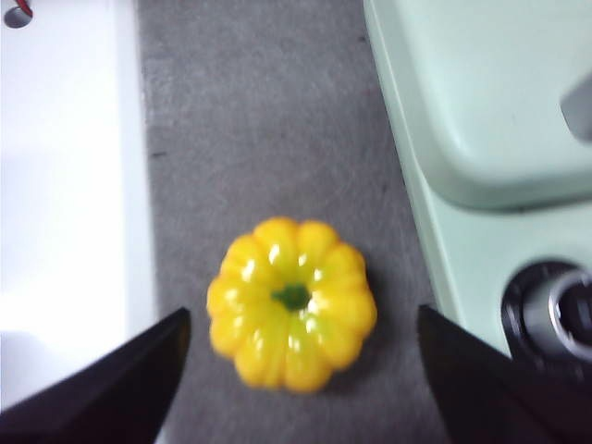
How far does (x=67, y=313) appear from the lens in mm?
233

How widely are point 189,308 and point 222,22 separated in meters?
0.200

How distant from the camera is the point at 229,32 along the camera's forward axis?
0.295 metres

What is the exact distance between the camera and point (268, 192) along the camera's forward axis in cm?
25.6

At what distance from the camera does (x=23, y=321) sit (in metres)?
0.231

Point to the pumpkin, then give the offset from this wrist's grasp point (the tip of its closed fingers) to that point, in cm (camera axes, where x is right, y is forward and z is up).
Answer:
[291, 300], offset (-0.6, 6.6, -0.7)

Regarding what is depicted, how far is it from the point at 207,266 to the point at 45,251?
0.312 ft

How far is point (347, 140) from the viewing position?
0.876 ft

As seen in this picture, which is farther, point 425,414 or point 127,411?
point 425,414

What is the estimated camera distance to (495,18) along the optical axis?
0.603 ft

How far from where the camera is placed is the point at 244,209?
0.252 metres

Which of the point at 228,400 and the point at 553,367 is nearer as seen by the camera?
the point at 553,367

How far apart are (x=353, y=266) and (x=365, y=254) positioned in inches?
2.03

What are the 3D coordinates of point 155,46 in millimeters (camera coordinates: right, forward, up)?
(-102, 291, 121)

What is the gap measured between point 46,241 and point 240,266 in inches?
5.25

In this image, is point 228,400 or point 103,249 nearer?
point 228,400

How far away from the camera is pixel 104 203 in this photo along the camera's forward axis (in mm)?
254

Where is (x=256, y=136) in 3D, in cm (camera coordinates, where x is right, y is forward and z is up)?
(-3.0, 26.8, 5.4)
